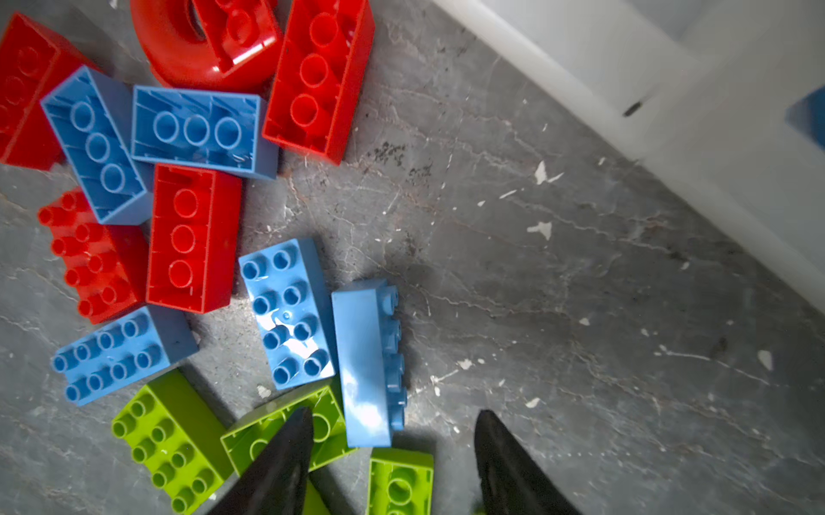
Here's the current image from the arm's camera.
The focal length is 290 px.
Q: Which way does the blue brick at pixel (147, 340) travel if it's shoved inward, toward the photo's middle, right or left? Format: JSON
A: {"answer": "right"}
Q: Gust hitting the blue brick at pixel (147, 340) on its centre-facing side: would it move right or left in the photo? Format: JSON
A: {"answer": "left"}
